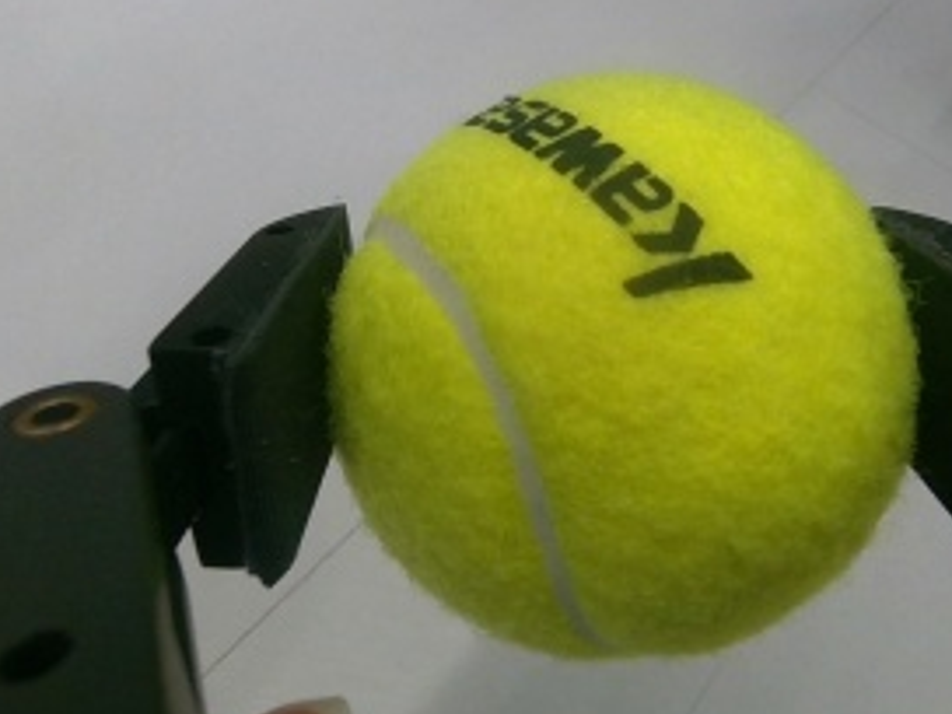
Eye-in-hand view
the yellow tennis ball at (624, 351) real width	6.7 centimeters
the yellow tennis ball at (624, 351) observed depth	7.4 centimeters
